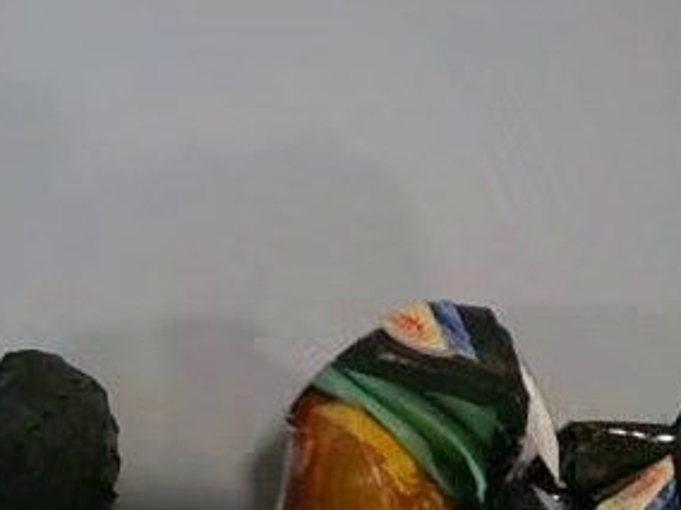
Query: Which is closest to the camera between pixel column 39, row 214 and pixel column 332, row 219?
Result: pixel column 39, row 214
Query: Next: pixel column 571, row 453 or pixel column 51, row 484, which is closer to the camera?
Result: pixel column 51, row 484
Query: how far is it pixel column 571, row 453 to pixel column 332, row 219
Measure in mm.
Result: around 51 mm
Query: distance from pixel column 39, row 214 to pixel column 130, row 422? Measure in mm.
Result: around 30 mm
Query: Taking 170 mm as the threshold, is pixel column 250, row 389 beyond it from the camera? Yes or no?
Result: no
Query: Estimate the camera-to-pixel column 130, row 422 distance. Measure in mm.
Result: around 107 mm
